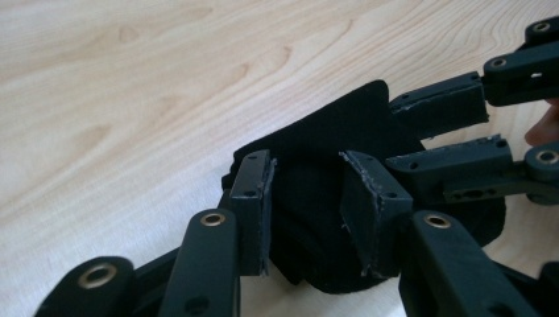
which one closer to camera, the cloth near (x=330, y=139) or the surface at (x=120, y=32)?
The cloth near (x=330, y=139).

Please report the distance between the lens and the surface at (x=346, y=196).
9.6 centimetres.

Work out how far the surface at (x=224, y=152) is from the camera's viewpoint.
14.0 centimetres.

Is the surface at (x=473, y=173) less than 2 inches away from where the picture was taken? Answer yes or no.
No.

